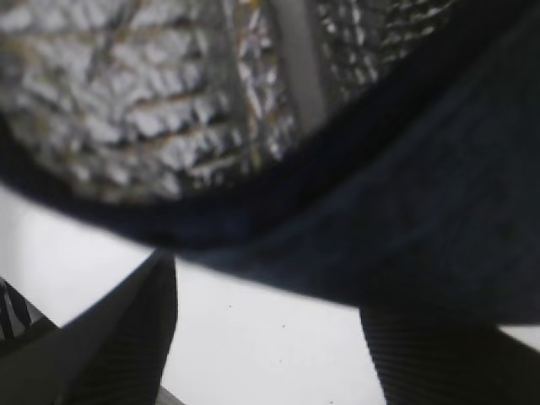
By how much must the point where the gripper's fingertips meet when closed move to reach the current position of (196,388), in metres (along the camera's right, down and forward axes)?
(-0.046, 0.100, 0.138)

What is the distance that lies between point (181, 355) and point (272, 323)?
0.269ft

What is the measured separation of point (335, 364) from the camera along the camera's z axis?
199mm

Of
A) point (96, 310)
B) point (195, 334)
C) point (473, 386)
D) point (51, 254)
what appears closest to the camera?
point (473, 386)

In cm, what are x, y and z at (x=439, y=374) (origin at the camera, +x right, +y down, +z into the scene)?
(2.9, 3.2, 7.2)

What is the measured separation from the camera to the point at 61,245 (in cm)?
30.7

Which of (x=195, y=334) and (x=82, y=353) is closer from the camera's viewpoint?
(x=82, y=353)

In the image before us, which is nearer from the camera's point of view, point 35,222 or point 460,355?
point 460,355

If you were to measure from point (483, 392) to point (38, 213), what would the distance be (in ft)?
1.080

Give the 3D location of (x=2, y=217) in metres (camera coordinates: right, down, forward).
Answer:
(-0.225, 0.025, 0.349)

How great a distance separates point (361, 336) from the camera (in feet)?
0.611

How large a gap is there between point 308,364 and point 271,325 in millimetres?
26

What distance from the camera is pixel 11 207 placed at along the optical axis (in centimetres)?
33.6

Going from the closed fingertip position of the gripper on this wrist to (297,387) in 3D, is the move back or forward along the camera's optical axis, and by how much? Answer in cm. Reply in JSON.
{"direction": "forward", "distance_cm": 9.4}

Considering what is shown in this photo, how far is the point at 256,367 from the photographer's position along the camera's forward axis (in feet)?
0.746

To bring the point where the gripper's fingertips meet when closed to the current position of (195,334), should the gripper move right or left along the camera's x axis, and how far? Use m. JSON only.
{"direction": "left", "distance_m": 0.045}

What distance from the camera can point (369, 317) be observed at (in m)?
0.111

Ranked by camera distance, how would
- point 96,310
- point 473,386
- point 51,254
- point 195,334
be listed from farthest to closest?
1. point 51,254
2. point 195,334
3. point 96,310
4. point 473,386

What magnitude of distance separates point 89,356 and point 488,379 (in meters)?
0.062

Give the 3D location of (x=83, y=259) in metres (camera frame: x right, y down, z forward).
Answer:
(-0.134, 0.051, 0.296)

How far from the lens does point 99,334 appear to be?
0.246 feet

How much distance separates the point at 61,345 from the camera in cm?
7.1

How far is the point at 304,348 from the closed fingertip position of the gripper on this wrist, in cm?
10.2

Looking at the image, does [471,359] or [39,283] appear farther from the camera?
[39,283]

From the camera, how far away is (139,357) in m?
0.089

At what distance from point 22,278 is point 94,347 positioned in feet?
1.120
